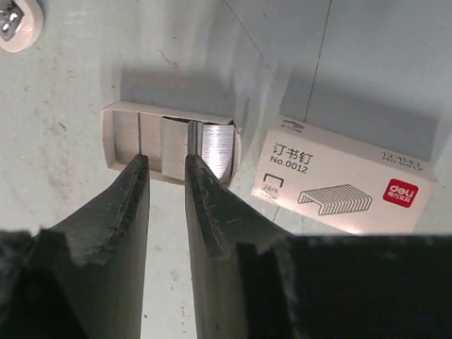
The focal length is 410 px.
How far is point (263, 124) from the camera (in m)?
0.16
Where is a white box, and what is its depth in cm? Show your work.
Pixel: (354, 185)
Edges: (330, 225), (356, 140)
Apparent size = sqrt((356 - 330)**2 + (225 - 140)**2) = 89 px
Physical size ~ 3.1 cm
Depth = focal length * physical size / apparent size = 410 * 3.1 / 89 = 14.3 cm
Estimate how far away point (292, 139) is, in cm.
13.9
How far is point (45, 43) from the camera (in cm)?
19.3
